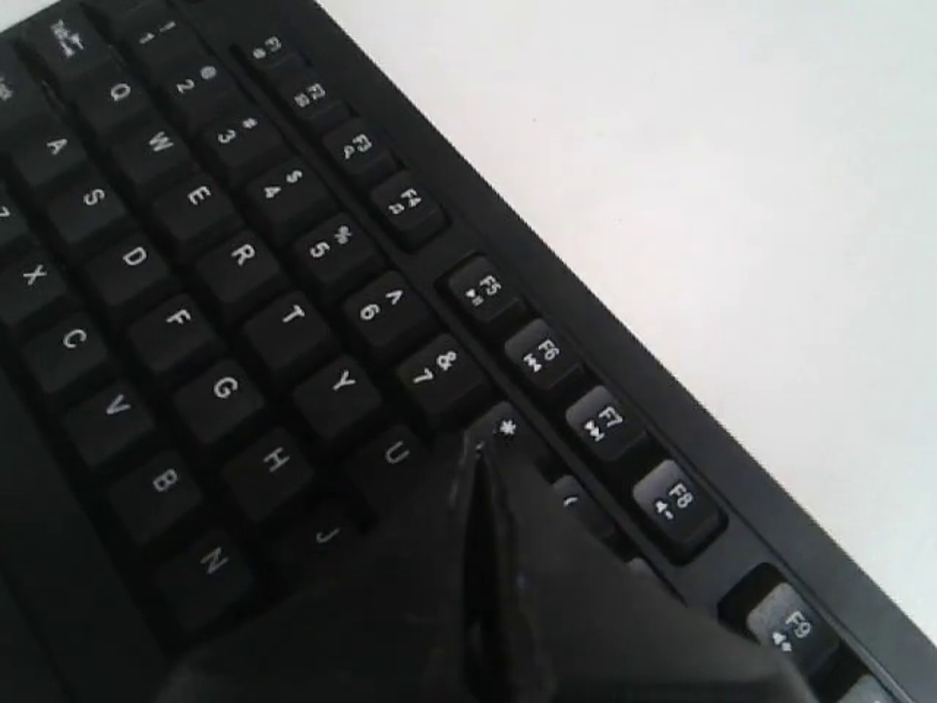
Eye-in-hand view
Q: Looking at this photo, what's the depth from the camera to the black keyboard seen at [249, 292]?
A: 15.4 cm
